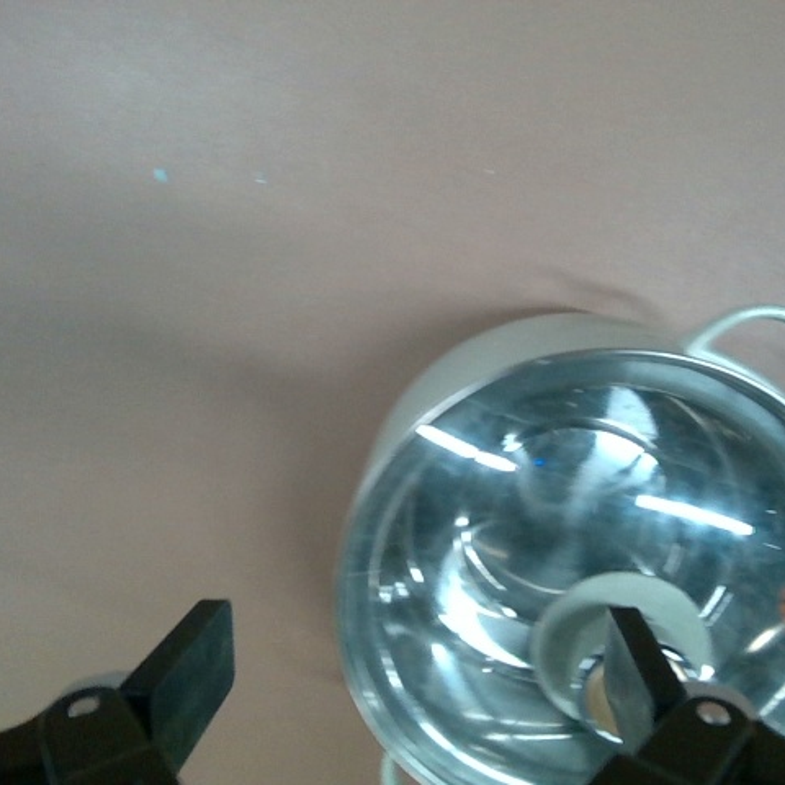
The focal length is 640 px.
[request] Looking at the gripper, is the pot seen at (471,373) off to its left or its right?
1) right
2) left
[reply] 1)
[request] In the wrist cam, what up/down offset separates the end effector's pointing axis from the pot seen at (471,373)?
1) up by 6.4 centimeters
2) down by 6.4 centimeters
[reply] 1)
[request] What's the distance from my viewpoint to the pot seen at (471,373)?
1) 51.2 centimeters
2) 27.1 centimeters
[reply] 2)
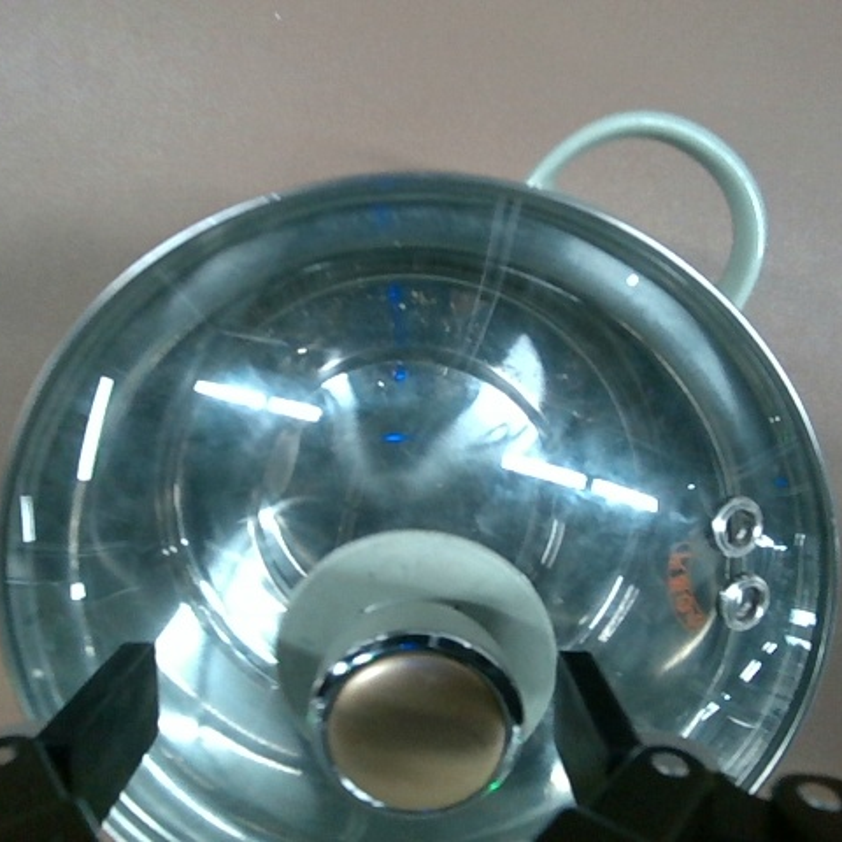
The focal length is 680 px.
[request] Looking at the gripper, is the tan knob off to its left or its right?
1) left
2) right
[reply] 2)
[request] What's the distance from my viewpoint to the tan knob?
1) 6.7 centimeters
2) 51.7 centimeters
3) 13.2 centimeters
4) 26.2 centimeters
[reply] 3)
